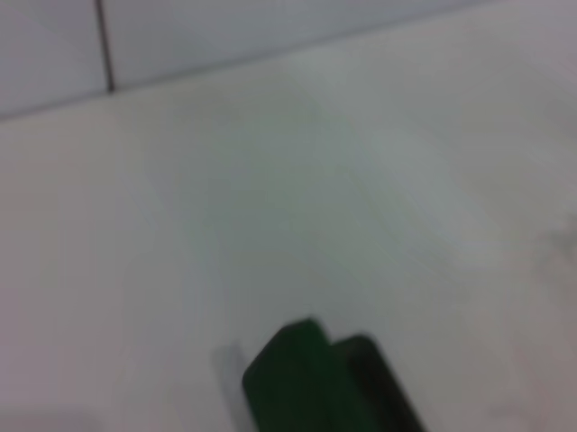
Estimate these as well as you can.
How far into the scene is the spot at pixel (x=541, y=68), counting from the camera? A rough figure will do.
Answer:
54 cm.
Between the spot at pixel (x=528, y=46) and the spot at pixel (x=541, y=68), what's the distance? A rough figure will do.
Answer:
3 cm.
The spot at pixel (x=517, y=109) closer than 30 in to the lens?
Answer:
Yes.
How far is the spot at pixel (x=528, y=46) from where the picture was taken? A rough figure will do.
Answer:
56 cm.
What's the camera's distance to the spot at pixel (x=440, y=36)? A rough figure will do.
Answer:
55 cm.
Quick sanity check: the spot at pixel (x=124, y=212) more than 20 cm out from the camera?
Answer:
Yes.
